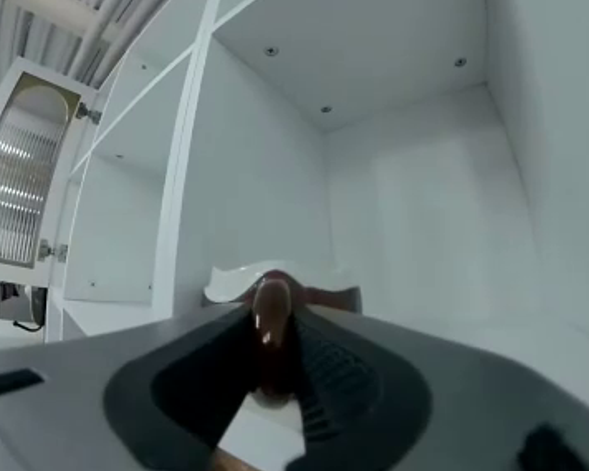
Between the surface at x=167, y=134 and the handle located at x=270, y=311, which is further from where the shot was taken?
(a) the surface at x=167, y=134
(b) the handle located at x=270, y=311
a
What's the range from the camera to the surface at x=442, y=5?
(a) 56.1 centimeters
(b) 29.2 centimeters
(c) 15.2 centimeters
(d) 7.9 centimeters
c
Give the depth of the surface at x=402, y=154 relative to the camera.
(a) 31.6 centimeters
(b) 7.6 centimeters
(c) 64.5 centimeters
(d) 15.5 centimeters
a
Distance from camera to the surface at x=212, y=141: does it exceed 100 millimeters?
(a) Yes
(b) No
a
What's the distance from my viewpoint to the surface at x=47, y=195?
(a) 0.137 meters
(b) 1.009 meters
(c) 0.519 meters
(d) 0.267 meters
c
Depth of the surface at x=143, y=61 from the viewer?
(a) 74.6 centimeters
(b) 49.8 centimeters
b
